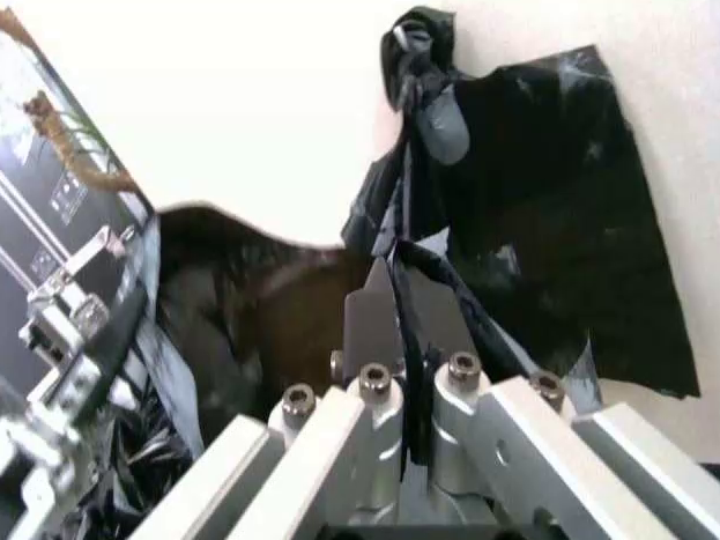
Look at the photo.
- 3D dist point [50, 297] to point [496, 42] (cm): 113.9
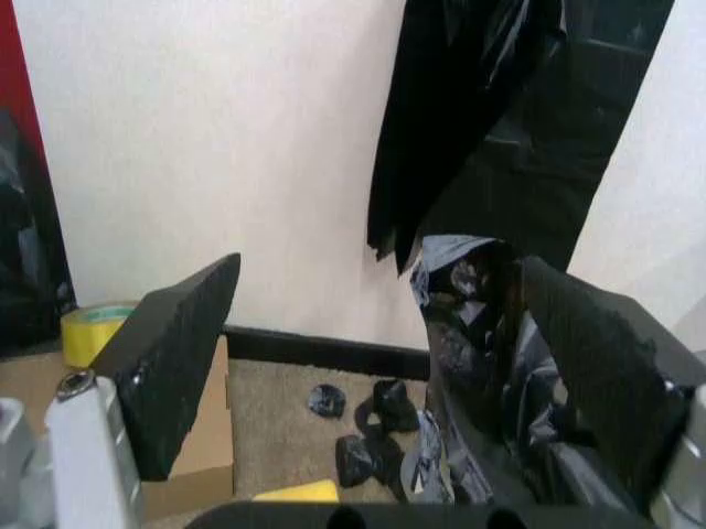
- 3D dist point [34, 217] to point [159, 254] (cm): 22.9
